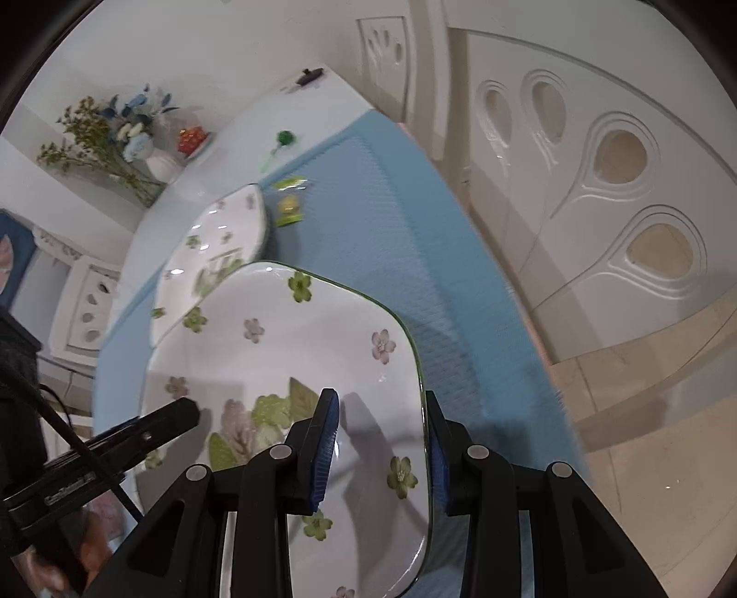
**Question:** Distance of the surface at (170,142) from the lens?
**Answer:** Its depth is about 23.2 in.

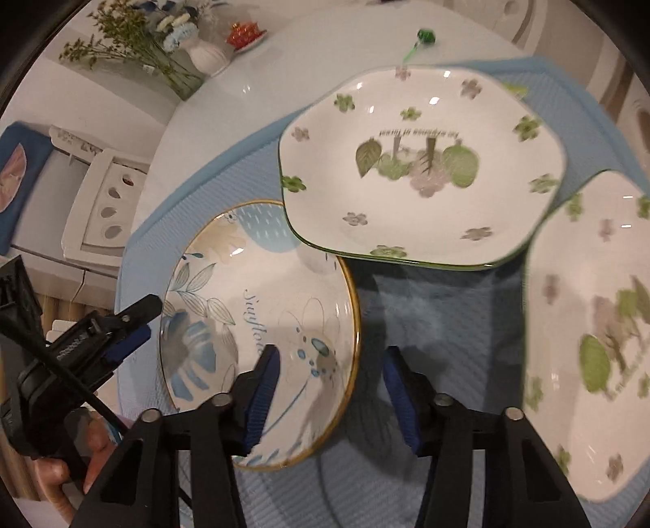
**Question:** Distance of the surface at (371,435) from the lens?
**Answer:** Its depth is about 4.7 in.

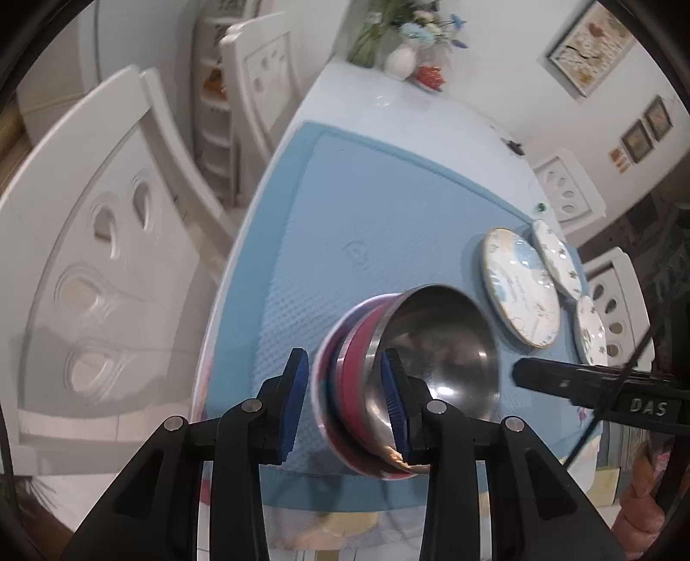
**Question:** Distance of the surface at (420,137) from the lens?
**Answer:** Its depth is about 18.9 in.

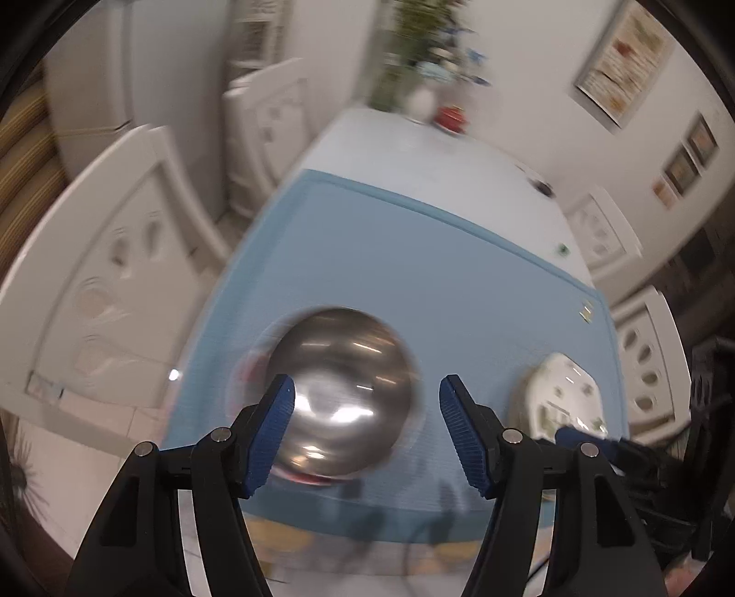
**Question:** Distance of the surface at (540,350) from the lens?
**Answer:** Its depth is about 14.9 in.

